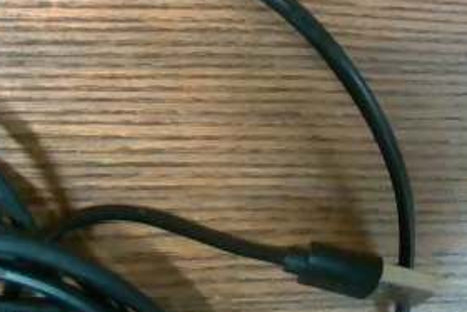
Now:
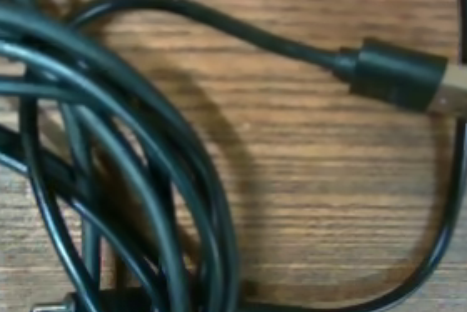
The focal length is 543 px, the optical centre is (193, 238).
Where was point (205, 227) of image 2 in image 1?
out of view
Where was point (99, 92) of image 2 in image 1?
[93, 305]
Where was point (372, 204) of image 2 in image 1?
out of view
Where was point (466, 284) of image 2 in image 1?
out of view
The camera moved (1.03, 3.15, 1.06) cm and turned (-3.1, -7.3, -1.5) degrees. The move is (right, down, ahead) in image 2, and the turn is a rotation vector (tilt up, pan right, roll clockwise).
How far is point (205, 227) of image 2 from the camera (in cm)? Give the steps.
Match in image 1: out of view, so can't triangulate
Depth: about 10.5 cm
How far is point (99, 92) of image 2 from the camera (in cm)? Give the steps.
Match in image 1: (93, 305)
Lens distortion: small
Without the rotation = (93, 305) rotated by (3.1, 7.3, 1.5) degrees = (162, 273)
Parallax in y = 273 - 92 = 181 px
Pixels from centre = 273 - 238 = 35 px
Depth = (focal length * move down - pixels from centre * move ahead) / parallax = (543 * 3.15 - 35 * 1.06) / 181 = (1710.45 - 37.1) / 181 = 1673.35 / 181 = 9.2 cm
